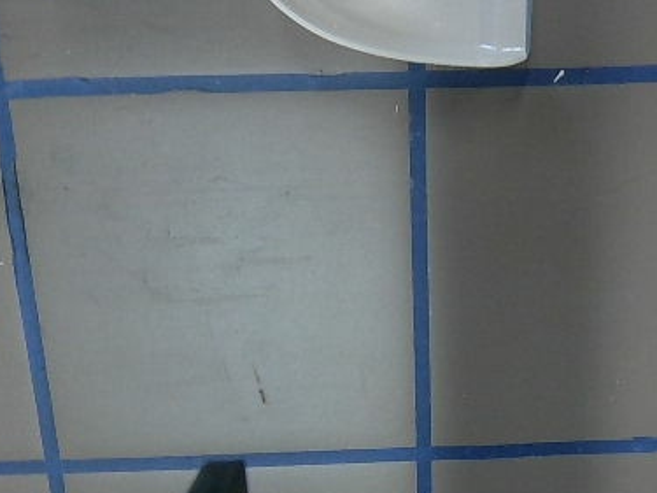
3D dist the point at <18, 285> to the point at <500, 125> - 31 centimetres
range the point at <179, 411> to the point at <631, 416> - 29 centimetres
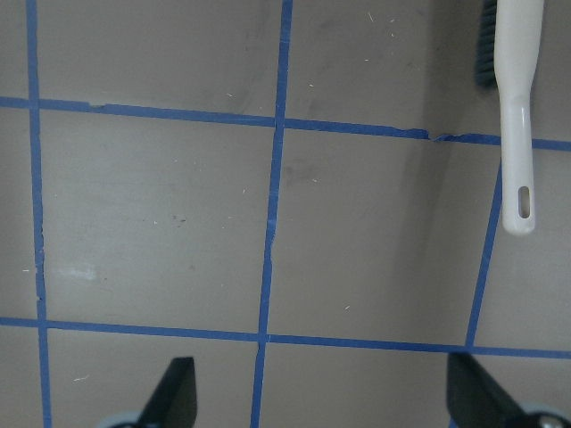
3D dist the point at <409, 379> to the point at <484, 223> - 20 centimetres
range the point at <156, 142> to the point at <318, 283> - 23 centimetres
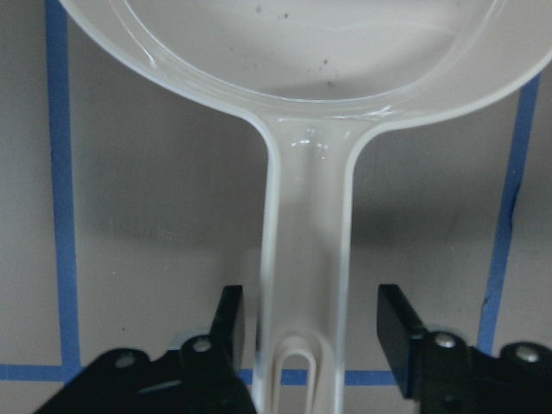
3D dist the point at <37, 382> to the point at <301, 350> - 17 centimetres
range the point at <533, 200> to the point at <293, 243> - 15 centimetres
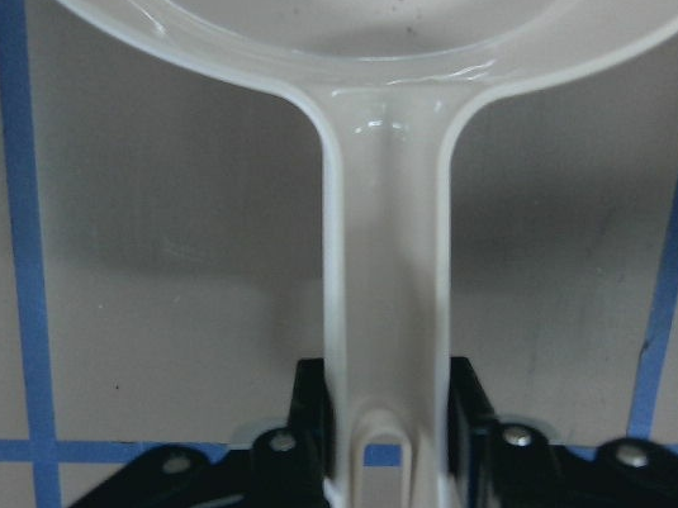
3D dist the point at <278, 484> to the point at <434, 261> - 7 centimetres
range the point at <409, 378> to the point at <252, 403> - 9 centimetres
